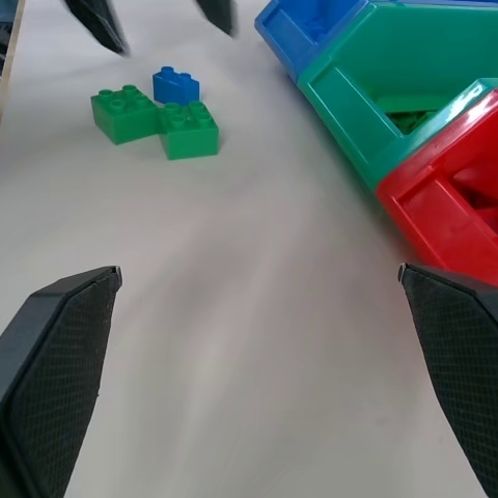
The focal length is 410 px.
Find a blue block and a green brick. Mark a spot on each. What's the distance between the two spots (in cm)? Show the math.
Blue block: at (173, 87), depth ≈ 28.3 cm
Green brick: at (126, 114), depth ≈ 24.7 cm
Offset in the image plane ≈ 3.8 cm
Depth offset = 28.3 - 24.7 = 3.6 cm
Straight-line distance = √(offset in the image plane² + depth offset²) = √(3.8² + 3.6²) = 5.2 cm
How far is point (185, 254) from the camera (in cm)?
19.5
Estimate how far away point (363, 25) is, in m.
0.249
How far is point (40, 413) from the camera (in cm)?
6.1
